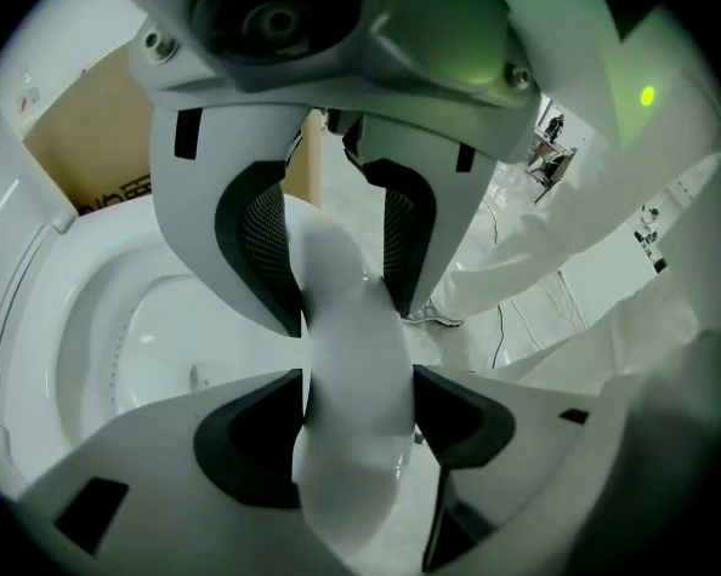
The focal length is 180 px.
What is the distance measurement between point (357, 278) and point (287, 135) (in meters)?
0.08

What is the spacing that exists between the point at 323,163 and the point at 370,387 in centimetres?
126.1

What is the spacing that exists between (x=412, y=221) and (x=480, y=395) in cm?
6.8

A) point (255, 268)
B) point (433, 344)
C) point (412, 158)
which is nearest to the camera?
point (412, 158)

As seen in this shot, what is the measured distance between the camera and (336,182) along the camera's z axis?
0.92 m

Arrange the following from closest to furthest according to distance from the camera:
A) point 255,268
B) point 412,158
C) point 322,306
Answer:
point 412,158
point 255,268
point 322,306

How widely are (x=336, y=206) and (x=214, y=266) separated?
857mm

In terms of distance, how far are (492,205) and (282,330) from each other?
1527mm

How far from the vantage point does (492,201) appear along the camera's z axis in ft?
3.64

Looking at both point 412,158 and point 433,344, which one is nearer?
point 412,158

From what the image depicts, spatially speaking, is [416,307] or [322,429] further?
[416,307]

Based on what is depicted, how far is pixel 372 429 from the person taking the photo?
0.07 meters

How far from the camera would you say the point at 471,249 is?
34.10 inches

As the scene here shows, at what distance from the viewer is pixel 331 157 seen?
1.04 metres

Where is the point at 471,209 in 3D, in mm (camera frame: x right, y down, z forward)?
(46, -32, 65)

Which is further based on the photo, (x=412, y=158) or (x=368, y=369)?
(x=368, y=369)

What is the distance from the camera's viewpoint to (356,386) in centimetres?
7.4

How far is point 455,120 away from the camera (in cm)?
4.0

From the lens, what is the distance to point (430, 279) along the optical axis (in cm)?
9.8

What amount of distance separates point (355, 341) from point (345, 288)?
3.1 centimetres

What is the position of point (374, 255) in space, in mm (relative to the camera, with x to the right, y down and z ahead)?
(56, -131, 720)

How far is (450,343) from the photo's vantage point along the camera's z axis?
1.923 feet

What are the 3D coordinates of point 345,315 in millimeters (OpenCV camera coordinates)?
(-8, 14, 93)
